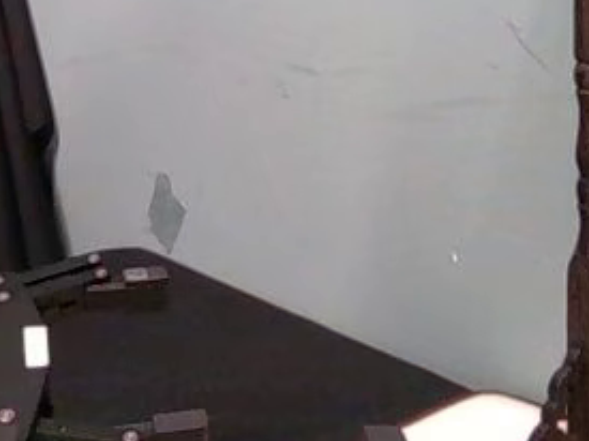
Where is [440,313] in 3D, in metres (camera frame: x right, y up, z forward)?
(0.086, -0.056, 0.541)

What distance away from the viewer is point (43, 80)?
907 millimetres

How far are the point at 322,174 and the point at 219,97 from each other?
4.84 inches

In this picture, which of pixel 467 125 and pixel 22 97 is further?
pixel 22 97

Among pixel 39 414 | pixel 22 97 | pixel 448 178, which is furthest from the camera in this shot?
pixel 22 97

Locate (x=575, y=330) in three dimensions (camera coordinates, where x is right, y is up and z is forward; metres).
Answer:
(0.100, -0.040, 0.330)

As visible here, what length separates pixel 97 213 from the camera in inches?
35.55

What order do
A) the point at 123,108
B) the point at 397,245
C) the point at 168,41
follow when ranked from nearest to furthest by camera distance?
the point at 397,245, the point at 168,41, the point at 123,108

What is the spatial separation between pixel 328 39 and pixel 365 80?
0.129 ft

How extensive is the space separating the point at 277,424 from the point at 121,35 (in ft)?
1.381

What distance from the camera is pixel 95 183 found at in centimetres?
88.8

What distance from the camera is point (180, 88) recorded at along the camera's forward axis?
2.316 feet

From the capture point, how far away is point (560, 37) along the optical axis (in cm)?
43.1

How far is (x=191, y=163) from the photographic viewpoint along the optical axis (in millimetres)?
723

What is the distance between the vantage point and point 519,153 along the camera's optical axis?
46.7 cm

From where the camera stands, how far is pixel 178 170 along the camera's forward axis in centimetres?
74.2

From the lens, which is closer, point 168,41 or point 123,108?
point 168,41

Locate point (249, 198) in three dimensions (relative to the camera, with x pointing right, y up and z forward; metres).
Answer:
(-0.037, 0.018, 0.670)

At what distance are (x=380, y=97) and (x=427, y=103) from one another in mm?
37

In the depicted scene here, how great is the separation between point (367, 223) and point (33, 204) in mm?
480

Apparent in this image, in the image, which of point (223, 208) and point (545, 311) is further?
point (223, 208)

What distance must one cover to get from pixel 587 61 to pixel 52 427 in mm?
216

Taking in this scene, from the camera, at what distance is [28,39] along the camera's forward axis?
2.911 feet
